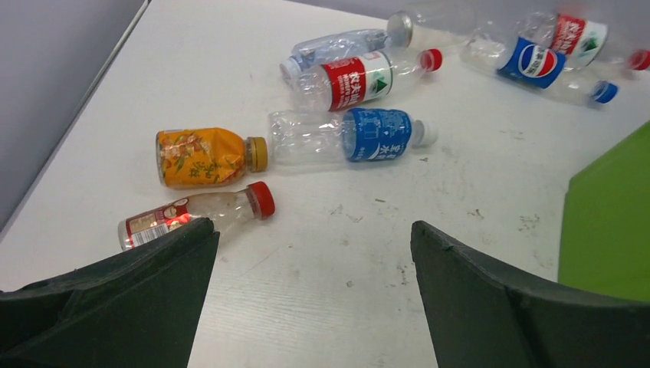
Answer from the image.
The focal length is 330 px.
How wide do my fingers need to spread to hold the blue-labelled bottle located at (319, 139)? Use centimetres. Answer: About 6.3 cm.
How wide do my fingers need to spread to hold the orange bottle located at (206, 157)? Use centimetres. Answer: About 6.3 cm.
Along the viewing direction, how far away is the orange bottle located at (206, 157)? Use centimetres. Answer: About 35.5 cm.
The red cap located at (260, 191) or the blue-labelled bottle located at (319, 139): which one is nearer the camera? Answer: The red cap.
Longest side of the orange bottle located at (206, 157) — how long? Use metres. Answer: About 0.115 m.
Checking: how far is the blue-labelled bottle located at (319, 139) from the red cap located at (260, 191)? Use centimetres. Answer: About 11.9 cm.
